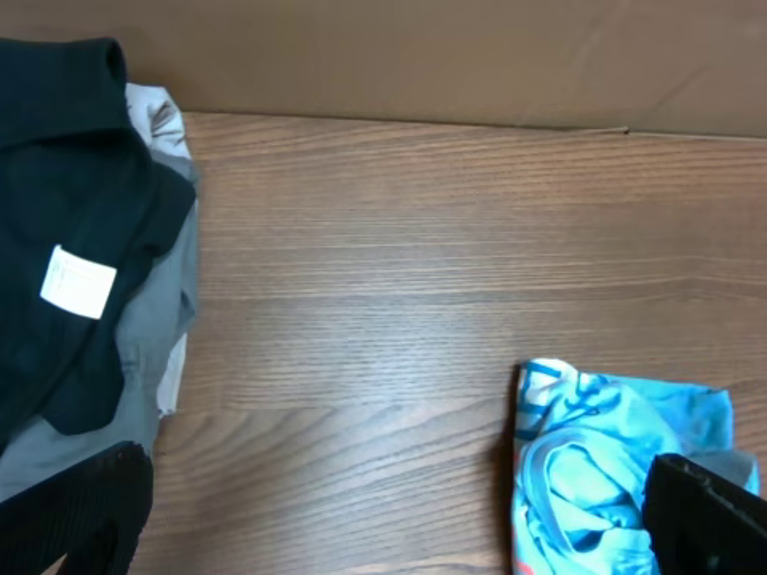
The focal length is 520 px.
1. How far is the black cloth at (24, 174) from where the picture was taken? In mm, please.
About 254 mm.
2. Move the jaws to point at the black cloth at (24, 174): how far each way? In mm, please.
186 mm left; 11 mm up.
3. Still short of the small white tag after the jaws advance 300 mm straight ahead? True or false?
False.
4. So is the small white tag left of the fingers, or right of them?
Left.
